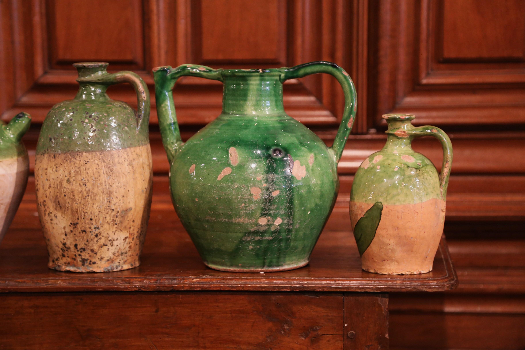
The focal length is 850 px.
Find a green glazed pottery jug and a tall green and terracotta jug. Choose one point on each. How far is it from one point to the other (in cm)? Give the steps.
Green glazed pottery jug: pixel (253, 169), depth ~ 121.7 cm
Tall green and terracotta jug: pixel (94, 176), depth ~ 124.7 cm
Gap in the image plane ~ 23.4 cm
Depth gap = 124.7 - 121.7 = 3.0 cm
Total distance = sqrt(gap in the image plane**2 + depth gap**2) = sqrt(23.4**2 + 3.0**2) = 23.6 cm
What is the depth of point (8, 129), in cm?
131.8
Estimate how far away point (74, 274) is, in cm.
126.8
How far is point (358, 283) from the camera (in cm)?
121.2
